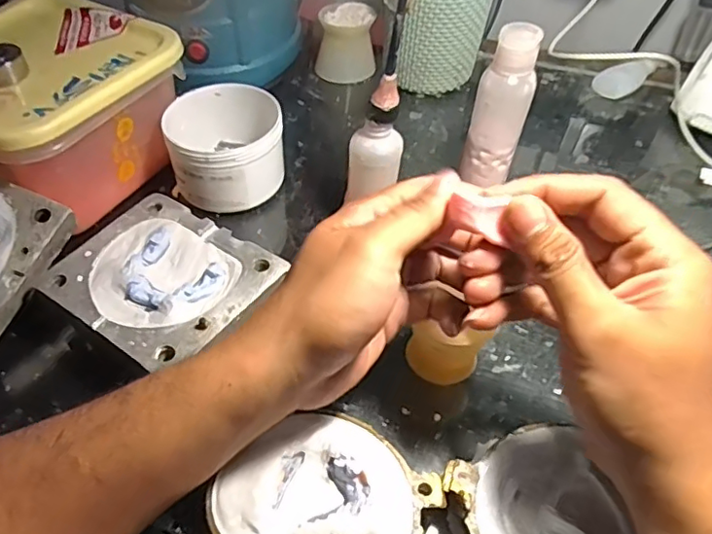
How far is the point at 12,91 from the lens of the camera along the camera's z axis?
0.400 metres

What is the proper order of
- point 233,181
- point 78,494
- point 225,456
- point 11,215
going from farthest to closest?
point 233,181 → point 11,215 → point 225,456 → point 78,494

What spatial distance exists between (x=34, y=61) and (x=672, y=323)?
17.27 inches

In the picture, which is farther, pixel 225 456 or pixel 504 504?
pixel 504 504

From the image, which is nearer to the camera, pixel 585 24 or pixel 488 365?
pixel 488 365

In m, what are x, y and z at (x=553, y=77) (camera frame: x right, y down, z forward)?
(0.192, -0.185, 0.621)

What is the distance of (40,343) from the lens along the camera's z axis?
0.384 m

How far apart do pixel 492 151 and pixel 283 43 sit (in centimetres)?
24.9

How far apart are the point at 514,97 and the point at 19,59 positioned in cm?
35.5

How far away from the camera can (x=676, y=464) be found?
22.4 centimetres

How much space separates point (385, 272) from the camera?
0.249m

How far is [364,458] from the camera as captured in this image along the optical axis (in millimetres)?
286

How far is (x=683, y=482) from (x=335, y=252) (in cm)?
16.1

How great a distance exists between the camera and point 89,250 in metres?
0.366

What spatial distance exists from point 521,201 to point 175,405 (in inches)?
6.79

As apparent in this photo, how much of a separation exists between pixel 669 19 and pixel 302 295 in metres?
0.593

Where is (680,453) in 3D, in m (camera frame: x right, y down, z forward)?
(0.120, 0.071, 0.223)

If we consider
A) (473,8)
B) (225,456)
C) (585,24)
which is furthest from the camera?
(585,24)

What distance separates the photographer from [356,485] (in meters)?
0.277

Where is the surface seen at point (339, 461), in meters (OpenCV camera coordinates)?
(-0.009, 0.100, 0.283)

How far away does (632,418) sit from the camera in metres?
0.229

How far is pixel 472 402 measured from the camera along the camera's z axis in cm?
35.4

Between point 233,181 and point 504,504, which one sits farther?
point 233,181
